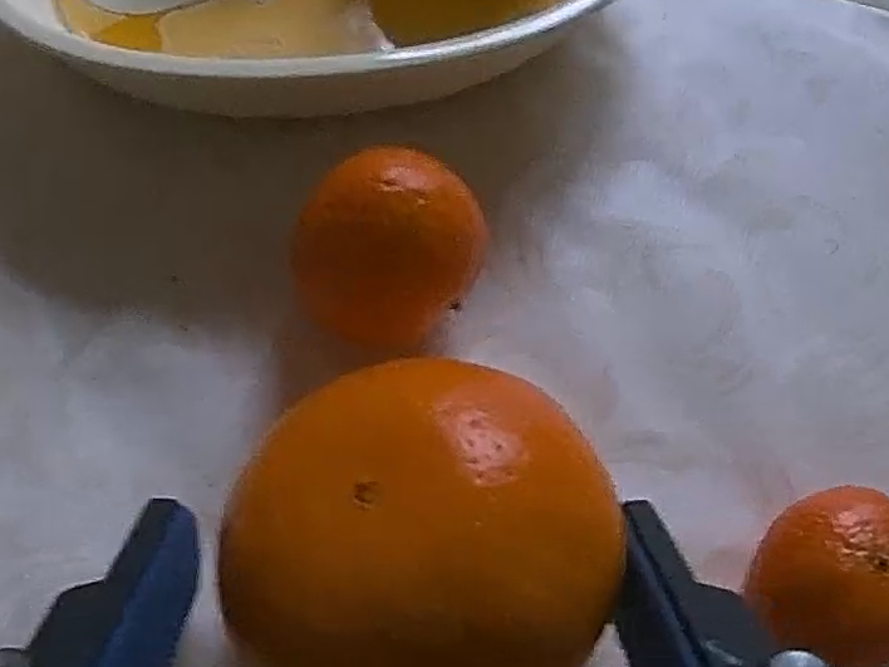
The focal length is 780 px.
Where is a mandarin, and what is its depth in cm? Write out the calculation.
Location: (386, 244)
Endpoints: (325, 334), (443, 166)
Apparent size = sqrt((443 - 325)^2 + (334 - 166)^2) = 205 px
True size ≈ 3.8 cm
Depth = focal length * true size / apparent size = 780 * 3.8 / 205 = 14.5 cm
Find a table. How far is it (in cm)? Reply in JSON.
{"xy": [831, 216], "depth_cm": 17.8}
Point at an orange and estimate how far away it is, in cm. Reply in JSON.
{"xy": [420, 550], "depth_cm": 8.9}
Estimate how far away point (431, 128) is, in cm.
18.5
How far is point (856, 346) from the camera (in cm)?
15.8
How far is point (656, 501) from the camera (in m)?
0.14
